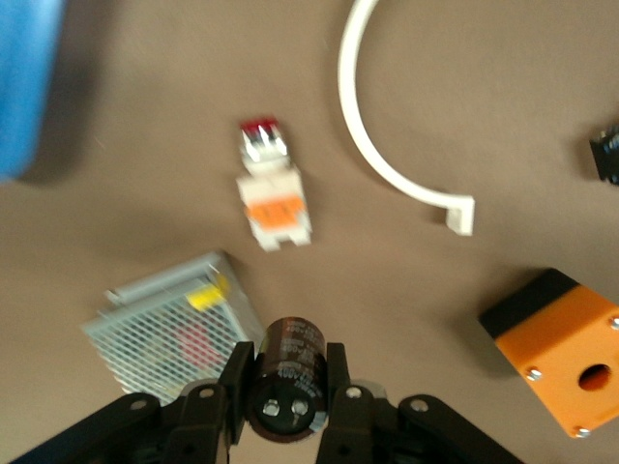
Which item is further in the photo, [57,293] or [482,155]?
[57,293]

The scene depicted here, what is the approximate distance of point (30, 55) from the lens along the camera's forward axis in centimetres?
20.0

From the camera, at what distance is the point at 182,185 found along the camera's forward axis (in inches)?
10.10

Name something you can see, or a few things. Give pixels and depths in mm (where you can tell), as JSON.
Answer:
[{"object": "grey mesh box", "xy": [174, 323]}, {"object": "capacitor", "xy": [287, 372], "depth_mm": 127}]

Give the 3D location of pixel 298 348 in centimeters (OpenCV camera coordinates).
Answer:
(-0.5, 4.2, 14.2)

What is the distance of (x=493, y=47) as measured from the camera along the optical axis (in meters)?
0.231

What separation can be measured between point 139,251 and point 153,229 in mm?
21

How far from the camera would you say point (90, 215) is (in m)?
0.262

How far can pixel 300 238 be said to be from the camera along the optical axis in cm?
24.5

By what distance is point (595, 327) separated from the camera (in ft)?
0.753

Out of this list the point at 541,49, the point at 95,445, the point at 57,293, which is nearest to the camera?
the point at 95,445

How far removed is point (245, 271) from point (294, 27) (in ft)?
0.543

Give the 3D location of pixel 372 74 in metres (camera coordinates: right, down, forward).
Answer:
(0.038, -0.101, 0.235)

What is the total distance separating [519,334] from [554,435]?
15.4cm

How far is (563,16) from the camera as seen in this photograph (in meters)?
0.226

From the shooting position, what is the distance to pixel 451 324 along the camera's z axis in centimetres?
29.5

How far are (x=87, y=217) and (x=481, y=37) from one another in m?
0.287

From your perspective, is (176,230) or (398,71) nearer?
(398,71)
